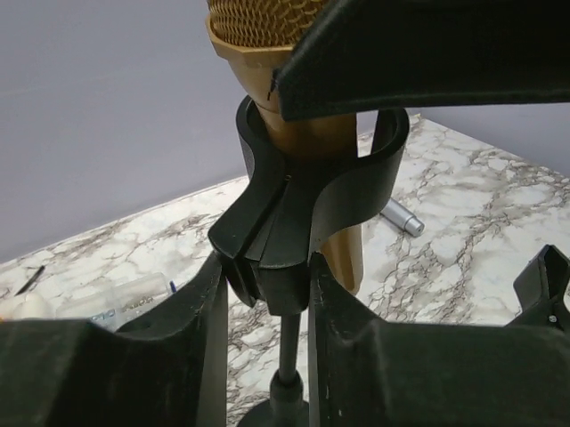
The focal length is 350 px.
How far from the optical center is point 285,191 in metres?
0.13

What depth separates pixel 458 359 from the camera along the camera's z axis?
0.03 m

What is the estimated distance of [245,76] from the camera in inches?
3.85

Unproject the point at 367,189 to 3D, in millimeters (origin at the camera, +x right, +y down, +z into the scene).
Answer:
(31, -11, 137)

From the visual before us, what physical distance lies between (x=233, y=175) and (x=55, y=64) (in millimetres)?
354

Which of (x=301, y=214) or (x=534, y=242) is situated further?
(x=534, y=242)

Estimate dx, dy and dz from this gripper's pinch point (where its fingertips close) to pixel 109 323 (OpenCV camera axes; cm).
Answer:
(-22.0, 11.6, 29.3)

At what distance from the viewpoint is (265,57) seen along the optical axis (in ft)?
0.30

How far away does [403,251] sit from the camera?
552 mm

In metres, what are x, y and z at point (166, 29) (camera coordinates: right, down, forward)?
(-0.182, -0.283, 0.520)

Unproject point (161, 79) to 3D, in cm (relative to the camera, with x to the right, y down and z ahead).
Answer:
(-20.1, -22.1, 55.3)

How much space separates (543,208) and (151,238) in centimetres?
70.1

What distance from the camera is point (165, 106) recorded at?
1.897 ft

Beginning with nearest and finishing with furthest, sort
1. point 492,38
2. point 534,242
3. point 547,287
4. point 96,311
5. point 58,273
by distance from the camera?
point 492,38, point 547,287, point 96,311, point 58,273, point 534,242

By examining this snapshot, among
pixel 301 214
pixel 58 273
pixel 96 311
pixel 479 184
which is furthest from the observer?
pixel 479 184

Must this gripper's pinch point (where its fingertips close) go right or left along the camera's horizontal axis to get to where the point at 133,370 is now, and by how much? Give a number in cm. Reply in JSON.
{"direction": "left", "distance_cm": 1.7}

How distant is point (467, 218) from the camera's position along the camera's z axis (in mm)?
615

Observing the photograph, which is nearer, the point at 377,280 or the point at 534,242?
the point at 377,280

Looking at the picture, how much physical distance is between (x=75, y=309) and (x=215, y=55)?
0.44m

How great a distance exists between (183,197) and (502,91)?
2.105 ft

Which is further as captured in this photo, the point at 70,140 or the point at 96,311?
the point at 70,140

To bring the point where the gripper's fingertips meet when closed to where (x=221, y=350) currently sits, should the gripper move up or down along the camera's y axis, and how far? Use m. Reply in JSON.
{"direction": "down", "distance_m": 0.027}

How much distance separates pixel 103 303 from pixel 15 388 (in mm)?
501

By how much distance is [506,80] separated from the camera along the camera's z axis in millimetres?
86

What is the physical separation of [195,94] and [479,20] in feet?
1.91

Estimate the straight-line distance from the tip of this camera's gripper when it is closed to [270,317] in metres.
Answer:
0.33

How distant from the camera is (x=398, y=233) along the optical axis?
1.918 ft
